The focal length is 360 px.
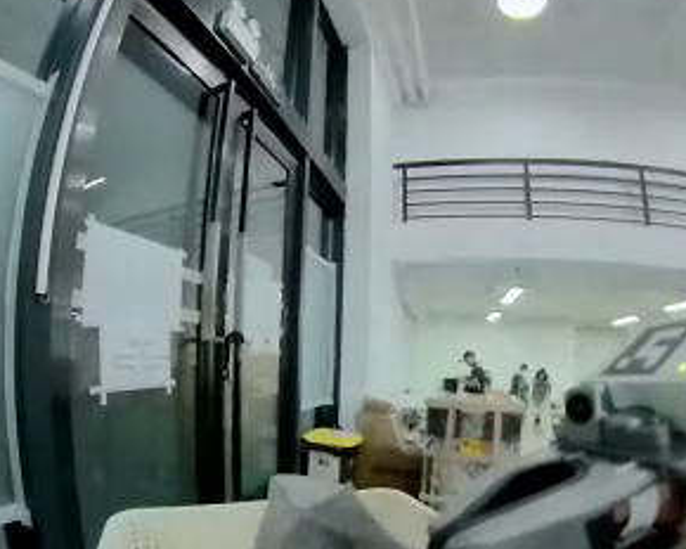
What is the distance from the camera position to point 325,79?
372.7 cm

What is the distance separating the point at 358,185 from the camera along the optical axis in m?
3.494

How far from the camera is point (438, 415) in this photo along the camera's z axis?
189.2cm

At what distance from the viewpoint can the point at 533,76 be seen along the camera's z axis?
4504 mm

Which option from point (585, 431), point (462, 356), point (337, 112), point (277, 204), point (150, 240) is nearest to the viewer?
point (585, 431)

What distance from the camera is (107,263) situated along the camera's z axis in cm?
106.7

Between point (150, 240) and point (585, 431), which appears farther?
point (150, 240)

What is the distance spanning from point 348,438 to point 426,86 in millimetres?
4566

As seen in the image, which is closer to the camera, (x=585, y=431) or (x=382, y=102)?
(x=585, y=431)

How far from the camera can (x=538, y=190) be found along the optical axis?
425.6 centimetres

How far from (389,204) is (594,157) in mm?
2821

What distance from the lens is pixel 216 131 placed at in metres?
1.679

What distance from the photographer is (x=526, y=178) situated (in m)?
4.300

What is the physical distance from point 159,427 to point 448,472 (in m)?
1.548

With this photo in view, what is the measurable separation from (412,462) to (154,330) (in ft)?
6.524

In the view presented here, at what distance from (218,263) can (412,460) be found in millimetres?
1882

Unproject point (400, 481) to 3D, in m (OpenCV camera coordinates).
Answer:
(0.444, 1.475, 2.265)

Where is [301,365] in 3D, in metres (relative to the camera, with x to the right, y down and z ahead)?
(-0.285, 0.618, 2.381)

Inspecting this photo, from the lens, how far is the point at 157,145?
1.350 meters

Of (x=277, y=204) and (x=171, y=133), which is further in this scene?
(x=277, y=204)

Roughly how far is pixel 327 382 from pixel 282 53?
2.731 meters

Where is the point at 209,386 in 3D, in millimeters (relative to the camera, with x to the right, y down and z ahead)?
(-603, 483, 1472)

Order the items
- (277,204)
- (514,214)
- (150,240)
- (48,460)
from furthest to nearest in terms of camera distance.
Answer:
(514,214)
(277,204)
(150,240)
(48,460)
